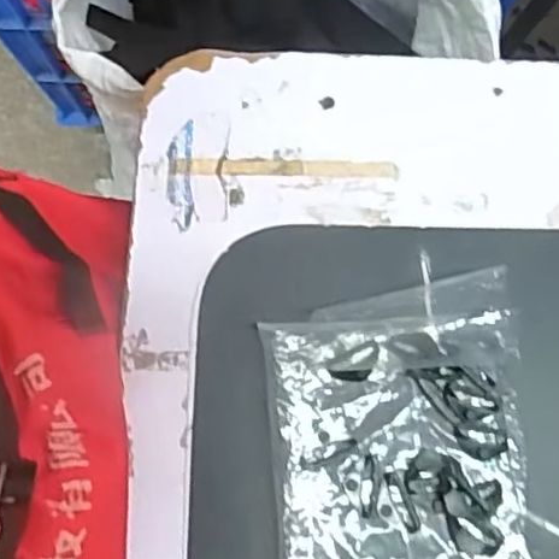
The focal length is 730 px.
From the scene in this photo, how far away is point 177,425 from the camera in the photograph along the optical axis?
1.309ft

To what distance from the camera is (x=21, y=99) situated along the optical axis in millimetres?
1197

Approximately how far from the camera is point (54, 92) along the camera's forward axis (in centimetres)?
99.5

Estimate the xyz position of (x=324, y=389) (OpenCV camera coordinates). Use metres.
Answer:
(0.024, 0.058, 0.399)

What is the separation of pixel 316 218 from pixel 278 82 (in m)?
0.089

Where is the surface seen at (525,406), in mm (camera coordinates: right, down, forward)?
(133, 68, 403)

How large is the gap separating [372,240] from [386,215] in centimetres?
1.7

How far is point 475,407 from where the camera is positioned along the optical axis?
1.306 feet

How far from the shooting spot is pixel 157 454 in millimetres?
395

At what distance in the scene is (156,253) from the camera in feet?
1.368

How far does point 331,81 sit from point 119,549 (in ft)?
0.910

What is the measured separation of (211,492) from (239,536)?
0.084 feet

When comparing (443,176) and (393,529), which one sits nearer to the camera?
(393,529)

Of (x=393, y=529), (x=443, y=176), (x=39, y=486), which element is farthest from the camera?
(x=443, y=176)

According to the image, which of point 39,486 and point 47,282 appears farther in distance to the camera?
point 47,282

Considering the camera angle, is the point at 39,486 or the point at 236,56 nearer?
the point at 39,486

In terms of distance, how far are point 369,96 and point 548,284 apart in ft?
0.498

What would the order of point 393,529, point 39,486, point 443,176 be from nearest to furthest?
point 39,486, point 393,529, point 443,176

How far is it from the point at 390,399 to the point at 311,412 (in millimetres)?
43

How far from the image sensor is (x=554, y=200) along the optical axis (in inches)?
16.70

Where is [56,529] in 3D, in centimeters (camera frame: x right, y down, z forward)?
(-9.5, 10.5, 32.9)

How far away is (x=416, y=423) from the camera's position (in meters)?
0.398

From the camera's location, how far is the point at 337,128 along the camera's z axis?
1.417 feet
